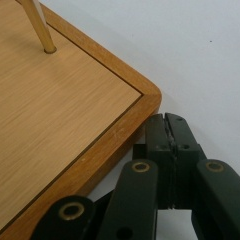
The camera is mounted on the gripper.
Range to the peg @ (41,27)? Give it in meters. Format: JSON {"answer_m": 0.102}
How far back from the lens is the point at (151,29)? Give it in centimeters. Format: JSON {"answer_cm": 15.6}
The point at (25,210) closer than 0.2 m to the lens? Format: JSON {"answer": true}
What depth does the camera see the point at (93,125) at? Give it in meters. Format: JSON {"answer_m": 0.095}
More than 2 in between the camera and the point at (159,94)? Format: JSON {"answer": true}
